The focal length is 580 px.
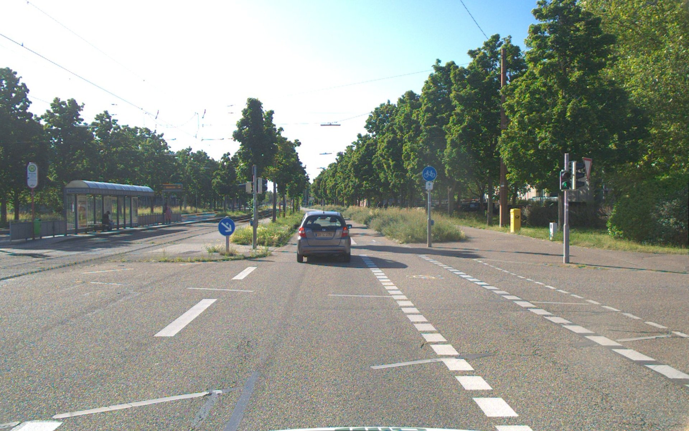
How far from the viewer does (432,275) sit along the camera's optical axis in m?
14.3

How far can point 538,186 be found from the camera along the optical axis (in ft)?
90.0

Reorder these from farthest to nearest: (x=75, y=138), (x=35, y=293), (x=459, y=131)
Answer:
(x=75, y=138), (x=459, y=131), (x=35, y=293)

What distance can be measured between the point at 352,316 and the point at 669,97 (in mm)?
23956

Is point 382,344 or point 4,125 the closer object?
point 382,344

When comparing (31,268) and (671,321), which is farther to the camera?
(31,268)

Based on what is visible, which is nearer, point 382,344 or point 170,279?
point 382,344

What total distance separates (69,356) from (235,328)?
2.14 m

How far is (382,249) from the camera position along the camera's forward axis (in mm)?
22952

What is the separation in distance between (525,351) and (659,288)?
7.35 metres

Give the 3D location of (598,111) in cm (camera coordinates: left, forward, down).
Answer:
(-1092, 2545, -420)

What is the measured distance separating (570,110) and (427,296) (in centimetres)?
1660

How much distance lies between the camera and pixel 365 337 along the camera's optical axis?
7254mm

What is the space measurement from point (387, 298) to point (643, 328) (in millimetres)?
4223

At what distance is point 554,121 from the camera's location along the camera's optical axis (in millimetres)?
25378

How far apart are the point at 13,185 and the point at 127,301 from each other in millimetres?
48434

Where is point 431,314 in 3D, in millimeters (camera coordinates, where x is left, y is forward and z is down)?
(-1247, 8931, 1496)

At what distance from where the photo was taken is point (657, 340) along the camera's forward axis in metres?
7.19

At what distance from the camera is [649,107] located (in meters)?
27.1

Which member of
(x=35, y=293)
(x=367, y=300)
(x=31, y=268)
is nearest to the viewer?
(x=367, y=300)

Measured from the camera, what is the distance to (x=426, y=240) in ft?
86.4

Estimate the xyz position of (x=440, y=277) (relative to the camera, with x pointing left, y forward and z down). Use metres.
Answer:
(-2.14, 13.74, 1.48)

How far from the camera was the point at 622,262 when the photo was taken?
1813 centimetres
